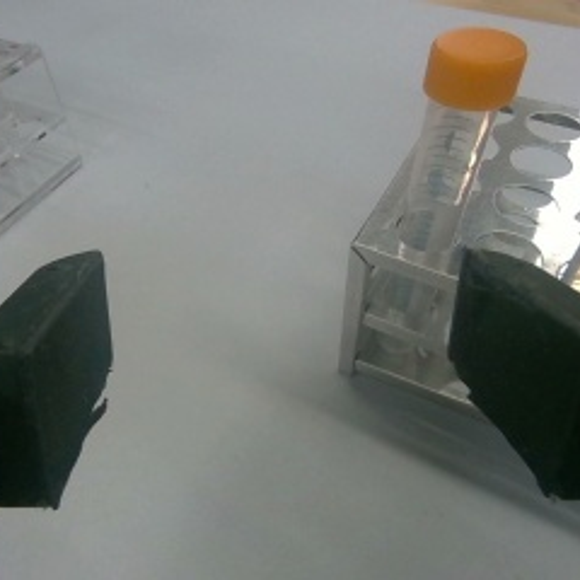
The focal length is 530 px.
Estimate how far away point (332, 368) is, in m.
0.214
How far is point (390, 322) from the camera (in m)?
0.175
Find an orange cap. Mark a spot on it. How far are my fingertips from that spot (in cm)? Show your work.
Where the fingertips would meet: pixel (285, 320), depth ≈ 11.2 cm
Orange cap: pixel (477, 54), depth ≈ 11.5 cm
Forward = object depth − fingertip depth = 11.5 − 11.2 = 0.3 cm
Right of the fingertips ≈ 4.2 cm
Down from the fingertips ≈ -5.8 cm
Distance = √(forward² + right² + down²) = √(0.3² + 4.2² + (-5.8)²) = 7.2 cm
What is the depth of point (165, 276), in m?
0.252
